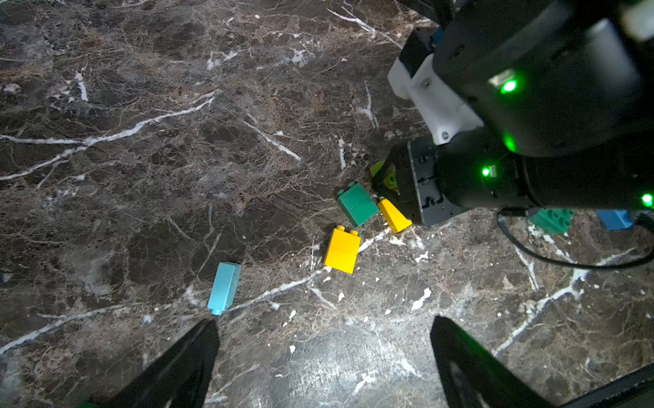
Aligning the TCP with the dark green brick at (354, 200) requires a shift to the right.
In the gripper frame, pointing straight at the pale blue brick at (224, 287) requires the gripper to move down.
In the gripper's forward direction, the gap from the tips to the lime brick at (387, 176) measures 0.171 m.
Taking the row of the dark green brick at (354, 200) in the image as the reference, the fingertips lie below it.
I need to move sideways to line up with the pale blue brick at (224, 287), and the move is 0.089 m to the left.
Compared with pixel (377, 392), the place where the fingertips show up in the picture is higher.
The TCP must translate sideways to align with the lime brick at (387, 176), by 0.073 m to the right.
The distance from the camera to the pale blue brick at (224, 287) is 0.213 m.
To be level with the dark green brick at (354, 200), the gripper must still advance 0.172 m.
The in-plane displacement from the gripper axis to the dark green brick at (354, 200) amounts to 0.039 m to the right and 0.034 m down.
